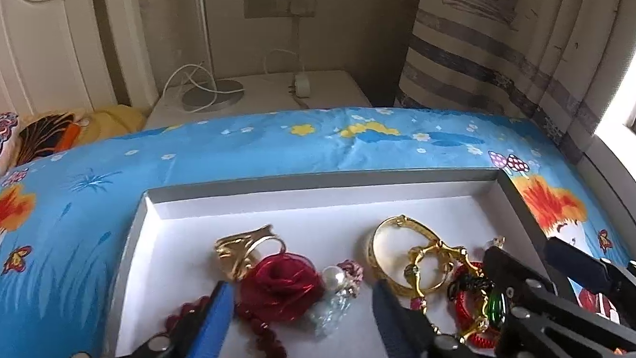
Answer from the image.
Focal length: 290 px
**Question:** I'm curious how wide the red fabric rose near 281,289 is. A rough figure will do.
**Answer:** 42 mm.

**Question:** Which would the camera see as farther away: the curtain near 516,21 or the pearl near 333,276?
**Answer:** The curtain.

